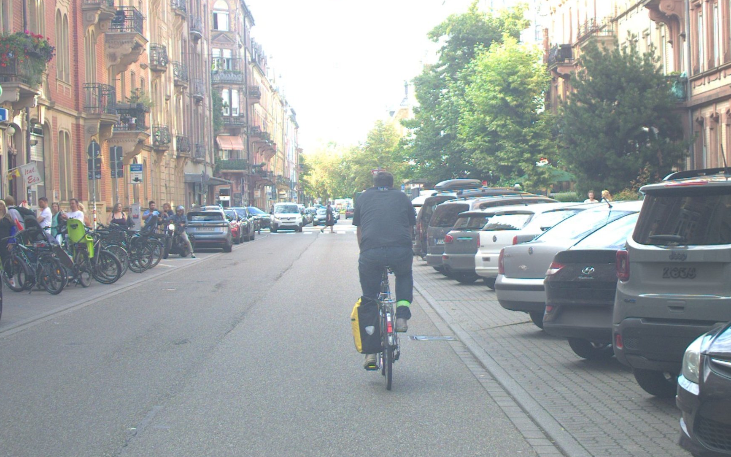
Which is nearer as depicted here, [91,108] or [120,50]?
[91,108]

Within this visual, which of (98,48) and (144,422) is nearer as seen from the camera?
(144,422)

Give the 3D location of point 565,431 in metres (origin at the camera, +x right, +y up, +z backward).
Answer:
(1.36, -1.37, -9.84)

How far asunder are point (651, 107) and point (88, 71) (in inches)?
702

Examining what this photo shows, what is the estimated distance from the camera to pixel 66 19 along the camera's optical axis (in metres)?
42.5

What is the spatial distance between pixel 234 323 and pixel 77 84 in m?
26.3

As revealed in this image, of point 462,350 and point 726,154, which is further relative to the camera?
point 726,154

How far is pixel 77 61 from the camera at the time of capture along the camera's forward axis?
4416 cm

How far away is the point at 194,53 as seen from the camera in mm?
75789

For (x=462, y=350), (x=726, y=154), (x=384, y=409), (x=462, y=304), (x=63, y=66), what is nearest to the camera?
(x=384, y=409)

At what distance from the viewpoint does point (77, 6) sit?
44.1 metres

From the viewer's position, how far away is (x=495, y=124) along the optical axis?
2672 inches

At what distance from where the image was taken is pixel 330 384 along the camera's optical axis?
41.4 ft

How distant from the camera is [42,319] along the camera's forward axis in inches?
772

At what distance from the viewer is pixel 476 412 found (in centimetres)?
1080

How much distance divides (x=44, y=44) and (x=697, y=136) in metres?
23.1

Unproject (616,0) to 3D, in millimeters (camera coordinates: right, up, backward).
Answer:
(10939, 9872, -62965)

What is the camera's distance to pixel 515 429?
10.1 m

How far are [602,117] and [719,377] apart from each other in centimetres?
3926

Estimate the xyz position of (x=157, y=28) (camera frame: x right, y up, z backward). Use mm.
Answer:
(-8963, 8531, -62147)

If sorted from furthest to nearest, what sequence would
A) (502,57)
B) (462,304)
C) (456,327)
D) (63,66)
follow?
(502,57) > (63,66) > (462,304) > (456,327)

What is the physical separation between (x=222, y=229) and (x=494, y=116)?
2193cm

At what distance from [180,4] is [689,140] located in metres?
31.2
